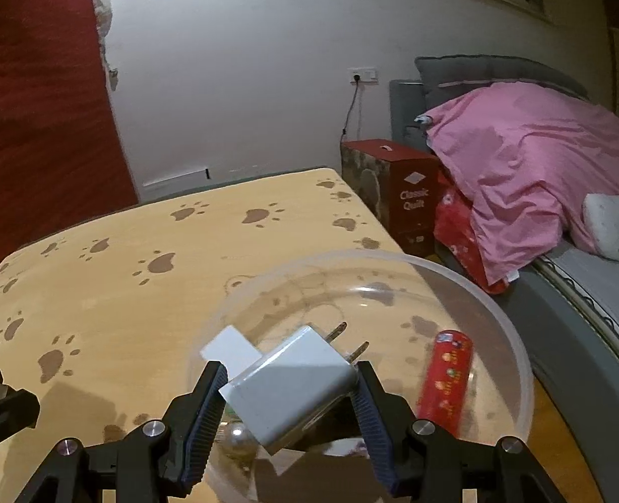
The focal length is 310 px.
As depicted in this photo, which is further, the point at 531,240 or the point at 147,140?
the point at 147,140

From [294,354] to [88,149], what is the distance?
1.418 m

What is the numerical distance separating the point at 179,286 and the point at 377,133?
169.6cm

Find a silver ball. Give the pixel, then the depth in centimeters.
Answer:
[238, 440], 13.1 centimeters

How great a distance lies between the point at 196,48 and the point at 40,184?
1.088 m

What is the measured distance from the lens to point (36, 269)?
38.5 centimetres

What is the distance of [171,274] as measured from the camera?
12.75 inches

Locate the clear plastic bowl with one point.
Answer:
[506, 336]

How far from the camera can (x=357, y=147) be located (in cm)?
153.0

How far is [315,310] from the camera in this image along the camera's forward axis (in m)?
0.261

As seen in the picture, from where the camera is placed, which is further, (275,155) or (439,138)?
(275,155)

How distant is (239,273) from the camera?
31.5 centimetres

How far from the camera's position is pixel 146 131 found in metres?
1.473

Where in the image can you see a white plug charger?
(289,386)

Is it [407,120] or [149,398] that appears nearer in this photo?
[149,398]

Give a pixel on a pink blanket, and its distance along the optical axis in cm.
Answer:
(531, 169), 82.6 cm

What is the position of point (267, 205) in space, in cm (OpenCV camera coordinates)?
(-5.9, -6.6, 44.5)

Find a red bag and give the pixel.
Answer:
(461,231)

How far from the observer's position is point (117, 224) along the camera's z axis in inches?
18.51

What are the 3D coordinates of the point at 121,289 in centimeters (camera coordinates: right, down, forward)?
(-21.7, 3.9, 31.1)

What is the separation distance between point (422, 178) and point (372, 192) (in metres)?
0.255

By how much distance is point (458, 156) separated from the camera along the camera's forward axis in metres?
1.221

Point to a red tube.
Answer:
[446, 377]
